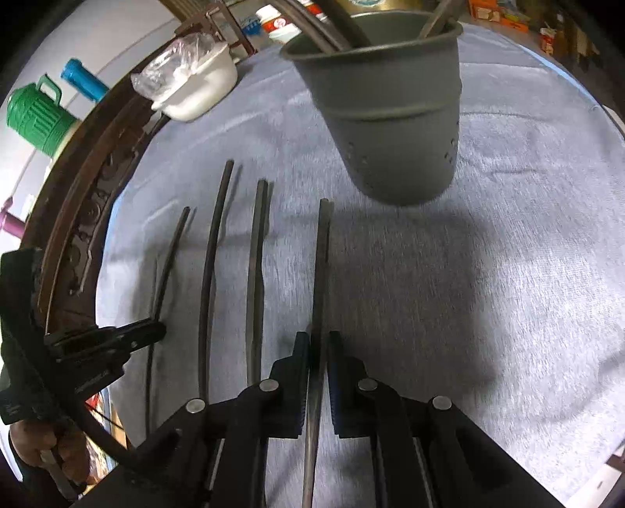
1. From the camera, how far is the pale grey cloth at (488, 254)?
0.111 meters from the camera.
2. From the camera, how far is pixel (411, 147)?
0.095 meters from the camera.
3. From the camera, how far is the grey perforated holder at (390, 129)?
0.087 meters from the camera.
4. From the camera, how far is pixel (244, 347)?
0.154 meters from the camera.
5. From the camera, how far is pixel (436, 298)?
0.118 meters from the camera.
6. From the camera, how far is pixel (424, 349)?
0.114 meters from the camera.
